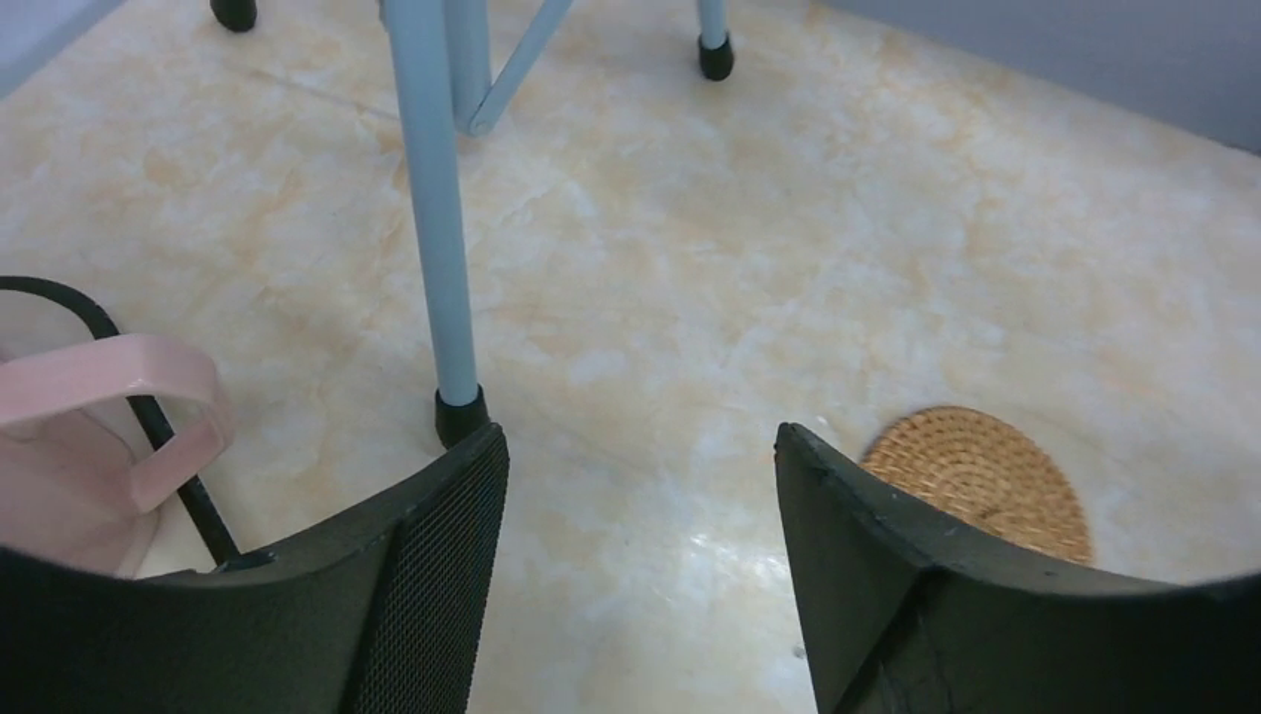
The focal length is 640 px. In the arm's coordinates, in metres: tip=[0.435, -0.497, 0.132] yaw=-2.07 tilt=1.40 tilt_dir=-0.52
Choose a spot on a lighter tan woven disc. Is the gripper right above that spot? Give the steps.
Lighter tan woven disc: at (983, 476)
Spot straight below the gripper: (612, 547)
Gap right in the image ≈ 0.153 m
Gap up in the image ≈ 0.032 m
Image right, in the arm's axes = (cos(yaw), sin(yaw)) = (cos(-2.07), sin(-2.07)) = (-0.479, -0.878)
Image up, in the arm's axes = (-sin(yaw), cos(yaw)) = (0.878, -0.479)
Move = gap right × image right + gap up × image up = 0.153 × (-0.479, -0.878) + 0.032 × (0.878, -0.479) = (-0.045, -0.150) m
Target = tip + move = (0.435, -0.497) + (-0.045, -0.150) = (0.390, -0.647) m
Distance to move = √((-0.045)² + (-0.150)²) = 0.157 m
Lined up (within 0.02 m)? 0.157 ≥ 0.02, so no
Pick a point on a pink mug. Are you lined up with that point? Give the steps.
Pink mug: at (75, 448)
Spot straight below the gripper: (612, 547)
Gap right in the image ≈ -0.148 m
Gap up in the image ≈ 0.005 m
Image right, in the arm's axes = (cos(yaw), sin(yaw)) = (cos(-2.07), sin(-2.07)) = (-0.479, -0.878)
Image up, in the arm's axes = (-sin(yaw), cos(yaw)) = (0.878, -0.479)
Move = gap right × image right + gap up × image up = -0.148 × (-0.479, -0.878) + 0.005 × (0.878, -0.479) = (0.075, 0.128) m
Target = tip + move = (0.435, -0.497) + (0.075, 0.128) = (0.510, -0.369) m
Distance to move = √(0.075² + 0.128²) = 0.148 m
Lined up (within 0.02 m)? 0.148 ≥ 0.02, so no
